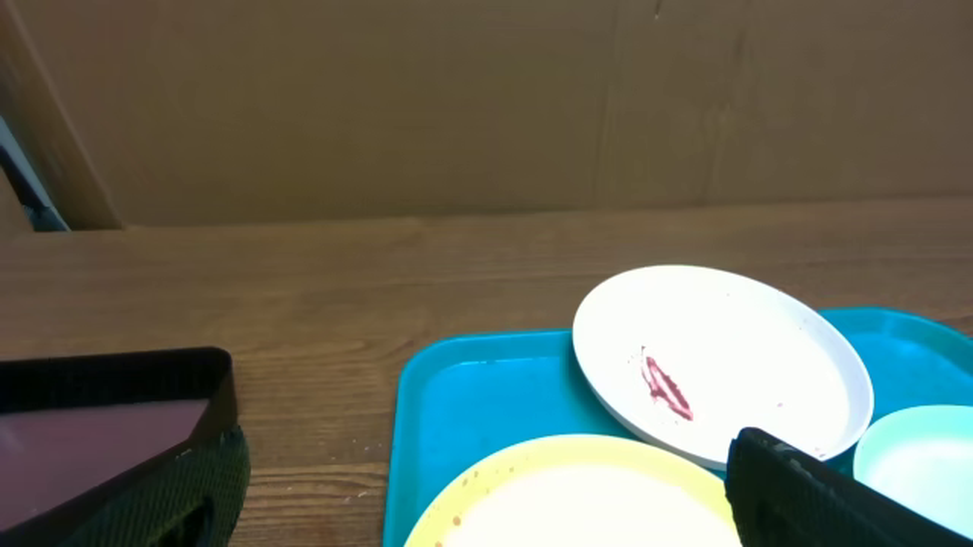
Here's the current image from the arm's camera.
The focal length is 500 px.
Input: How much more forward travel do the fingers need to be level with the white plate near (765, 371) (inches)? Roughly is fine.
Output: 8 inches
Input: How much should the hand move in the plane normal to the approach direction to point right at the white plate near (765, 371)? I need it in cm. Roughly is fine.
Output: right 19 centimeters, then down 13 centimeters
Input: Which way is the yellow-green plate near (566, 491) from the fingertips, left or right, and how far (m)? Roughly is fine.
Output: right 0.04 meters
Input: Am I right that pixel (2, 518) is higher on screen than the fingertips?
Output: no
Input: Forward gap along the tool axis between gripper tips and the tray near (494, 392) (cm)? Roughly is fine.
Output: 20 centimeters
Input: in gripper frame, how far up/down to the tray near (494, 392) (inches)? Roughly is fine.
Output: down 6 inches
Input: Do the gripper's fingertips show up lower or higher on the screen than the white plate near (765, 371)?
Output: lower
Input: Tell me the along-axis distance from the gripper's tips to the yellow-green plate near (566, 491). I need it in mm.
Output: 117 millimeters
